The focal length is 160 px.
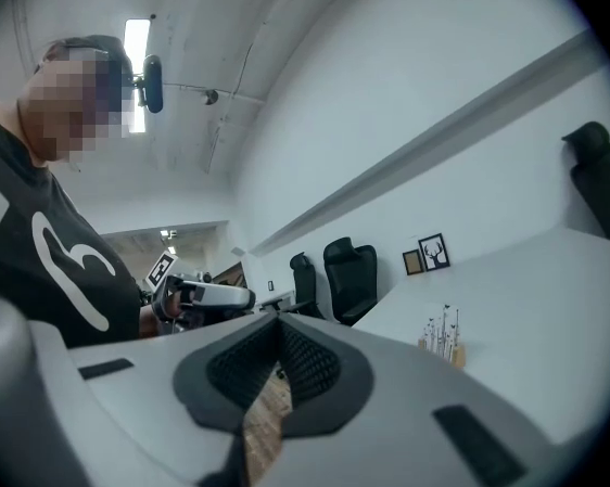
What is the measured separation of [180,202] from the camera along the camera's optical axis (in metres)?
2.078

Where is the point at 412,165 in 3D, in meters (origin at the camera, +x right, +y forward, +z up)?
(0.676, 0.876, 0.470)

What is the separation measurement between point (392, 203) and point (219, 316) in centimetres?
114.3

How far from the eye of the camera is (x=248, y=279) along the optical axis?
104.36 inches

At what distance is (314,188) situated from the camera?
131.1 centimetres

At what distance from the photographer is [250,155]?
6.571 feet

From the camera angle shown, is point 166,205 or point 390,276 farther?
point 166,205

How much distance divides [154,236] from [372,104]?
518.0cm

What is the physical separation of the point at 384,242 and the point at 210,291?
1.152 m

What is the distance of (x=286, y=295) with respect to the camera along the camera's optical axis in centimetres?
189.8

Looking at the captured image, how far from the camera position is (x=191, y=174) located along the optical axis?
226.6 cm

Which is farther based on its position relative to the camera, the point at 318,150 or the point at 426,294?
the point at 318,150

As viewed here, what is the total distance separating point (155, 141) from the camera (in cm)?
147.2

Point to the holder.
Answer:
(442, 342)

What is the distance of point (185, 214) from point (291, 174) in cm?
180.7

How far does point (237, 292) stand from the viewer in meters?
0.186

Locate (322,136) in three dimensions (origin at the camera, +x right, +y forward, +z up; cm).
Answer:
(15.5, 114.1, 83.1)
